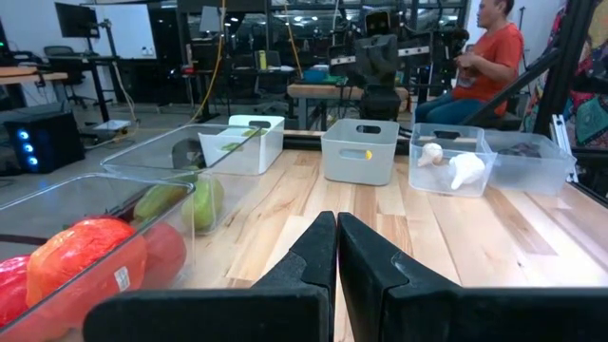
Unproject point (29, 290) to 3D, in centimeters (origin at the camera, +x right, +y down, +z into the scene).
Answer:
(-19.4, 8.1, 21.3)

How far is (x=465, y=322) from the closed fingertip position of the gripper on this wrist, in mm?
74

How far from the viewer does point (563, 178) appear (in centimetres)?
51.4

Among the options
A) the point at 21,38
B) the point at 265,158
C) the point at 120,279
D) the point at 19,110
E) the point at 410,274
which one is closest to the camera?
the point at 410,274

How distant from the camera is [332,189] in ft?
1.82

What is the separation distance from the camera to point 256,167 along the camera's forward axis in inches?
24.24

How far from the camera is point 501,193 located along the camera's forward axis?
0.54m

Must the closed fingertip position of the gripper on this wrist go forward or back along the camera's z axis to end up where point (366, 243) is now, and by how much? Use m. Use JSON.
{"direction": "back", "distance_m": 0.030}

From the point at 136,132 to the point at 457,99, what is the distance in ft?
12.04

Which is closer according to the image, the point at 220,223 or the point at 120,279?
the point at 120,279

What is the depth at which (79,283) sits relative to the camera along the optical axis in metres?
0.20

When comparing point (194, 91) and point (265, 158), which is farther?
point (194, 91)

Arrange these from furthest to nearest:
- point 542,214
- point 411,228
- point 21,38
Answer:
1. point 21,38
2. point 542,214
3. point 411,228

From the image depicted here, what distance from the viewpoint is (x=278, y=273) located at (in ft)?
0.21

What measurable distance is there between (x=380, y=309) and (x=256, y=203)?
0.46 metres

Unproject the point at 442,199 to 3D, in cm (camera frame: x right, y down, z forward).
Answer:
(22.9, 4.2, 51.9)

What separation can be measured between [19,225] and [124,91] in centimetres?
447.6

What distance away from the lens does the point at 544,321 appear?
0.04 meters

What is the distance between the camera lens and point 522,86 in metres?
0.64

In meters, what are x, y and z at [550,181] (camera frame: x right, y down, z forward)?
(0.419, 0.013, 0.523)

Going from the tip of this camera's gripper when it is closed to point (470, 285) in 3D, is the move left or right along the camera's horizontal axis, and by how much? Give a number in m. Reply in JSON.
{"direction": "right", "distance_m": 0.168}

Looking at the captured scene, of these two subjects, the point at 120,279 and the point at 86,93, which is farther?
the point at 86,93

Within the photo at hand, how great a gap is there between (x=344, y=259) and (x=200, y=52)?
12.868 ft

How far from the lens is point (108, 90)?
415.1cm

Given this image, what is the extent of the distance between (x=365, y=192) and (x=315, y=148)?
264 mm

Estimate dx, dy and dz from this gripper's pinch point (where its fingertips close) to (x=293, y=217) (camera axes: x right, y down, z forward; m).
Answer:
(-0.031, 0.046, 0.359)

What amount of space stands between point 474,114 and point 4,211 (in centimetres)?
78.0
